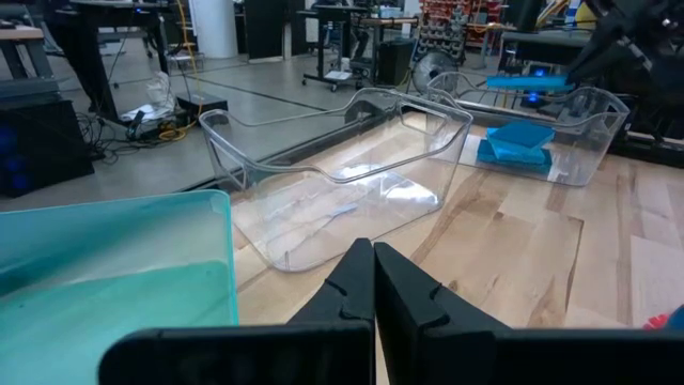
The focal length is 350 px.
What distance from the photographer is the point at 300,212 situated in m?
0.36

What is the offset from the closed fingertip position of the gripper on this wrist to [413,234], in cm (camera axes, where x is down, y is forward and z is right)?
(2.5, 26.6, 6.3)

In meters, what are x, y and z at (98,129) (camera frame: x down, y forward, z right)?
(-0.480, 2.556, -1.837)

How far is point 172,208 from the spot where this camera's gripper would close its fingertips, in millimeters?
241

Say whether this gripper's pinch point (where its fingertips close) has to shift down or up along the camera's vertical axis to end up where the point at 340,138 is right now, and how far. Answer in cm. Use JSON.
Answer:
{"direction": "up", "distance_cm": 11.4}

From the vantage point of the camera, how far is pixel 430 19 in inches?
101.58

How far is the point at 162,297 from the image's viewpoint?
0.930ft

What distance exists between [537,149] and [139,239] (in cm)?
50.7

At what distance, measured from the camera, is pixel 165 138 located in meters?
2.55

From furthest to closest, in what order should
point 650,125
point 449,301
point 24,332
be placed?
point 650,125
point 24,332
point 449,301

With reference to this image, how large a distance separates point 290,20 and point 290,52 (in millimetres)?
361

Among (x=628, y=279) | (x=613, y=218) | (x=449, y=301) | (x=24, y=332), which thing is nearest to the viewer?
(x=449, y=301)

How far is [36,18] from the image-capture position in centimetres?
268.1

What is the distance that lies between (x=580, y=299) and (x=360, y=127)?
0.41 metres

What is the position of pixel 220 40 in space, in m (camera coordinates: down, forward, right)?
(-1.838, 4.102, -1.483)

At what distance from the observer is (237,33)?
164.50 inches

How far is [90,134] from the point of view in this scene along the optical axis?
2.37 m

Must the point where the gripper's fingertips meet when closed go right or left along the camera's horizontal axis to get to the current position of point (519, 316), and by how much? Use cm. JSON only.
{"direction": "right", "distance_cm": 13.4}

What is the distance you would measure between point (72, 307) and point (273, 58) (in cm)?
435.2

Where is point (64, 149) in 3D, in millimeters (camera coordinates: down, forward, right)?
(-252, 1911, -1566)

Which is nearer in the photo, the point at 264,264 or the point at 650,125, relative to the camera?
the point at 264,264

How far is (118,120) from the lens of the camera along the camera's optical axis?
2.52m

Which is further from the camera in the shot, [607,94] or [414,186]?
[607,94]

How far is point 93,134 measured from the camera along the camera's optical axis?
8.118 feet

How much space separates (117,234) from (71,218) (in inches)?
1.35

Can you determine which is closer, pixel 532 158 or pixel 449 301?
pixel 449 301

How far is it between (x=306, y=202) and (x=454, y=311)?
0.30 meters
